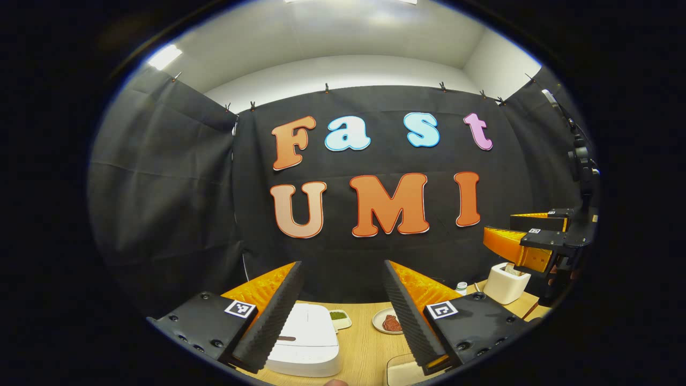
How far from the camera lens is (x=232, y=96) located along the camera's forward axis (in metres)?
1.211

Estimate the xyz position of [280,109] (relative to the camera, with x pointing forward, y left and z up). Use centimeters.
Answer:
(100.6, 44.6, 67.8)

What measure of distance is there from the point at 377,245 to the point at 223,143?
1178 mm

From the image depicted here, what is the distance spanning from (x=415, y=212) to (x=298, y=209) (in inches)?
22.71

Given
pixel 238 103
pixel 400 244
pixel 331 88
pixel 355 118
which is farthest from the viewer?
pixel 238 103

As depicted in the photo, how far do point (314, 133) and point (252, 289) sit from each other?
0.961 metres

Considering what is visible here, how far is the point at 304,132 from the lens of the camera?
929mm

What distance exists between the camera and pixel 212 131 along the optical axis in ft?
2.573

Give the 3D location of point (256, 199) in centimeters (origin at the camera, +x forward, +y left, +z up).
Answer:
(95.7, 54.0, -3.5)

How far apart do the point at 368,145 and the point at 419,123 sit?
1.017ft

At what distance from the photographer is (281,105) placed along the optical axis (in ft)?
3.316

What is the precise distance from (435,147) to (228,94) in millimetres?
2017

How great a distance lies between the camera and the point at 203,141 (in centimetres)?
70.8

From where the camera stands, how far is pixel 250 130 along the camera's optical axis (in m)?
1.007

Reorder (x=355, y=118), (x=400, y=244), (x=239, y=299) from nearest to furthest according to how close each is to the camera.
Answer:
(x=239, y=299) → (x=400, y=244) → (x=355, y=118)

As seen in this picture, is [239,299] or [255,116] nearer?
[239,299]

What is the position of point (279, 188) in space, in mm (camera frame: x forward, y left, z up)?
(913, 363, 36)

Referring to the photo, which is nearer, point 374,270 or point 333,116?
point 374,270

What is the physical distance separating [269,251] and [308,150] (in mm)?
703

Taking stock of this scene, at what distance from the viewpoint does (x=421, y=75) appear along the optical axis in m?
0.885

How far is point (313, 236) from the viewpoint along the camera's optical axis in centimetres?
83.0

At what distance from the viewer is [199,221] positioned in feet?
2.046

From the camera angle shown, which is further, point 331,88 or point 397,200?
point 331,88
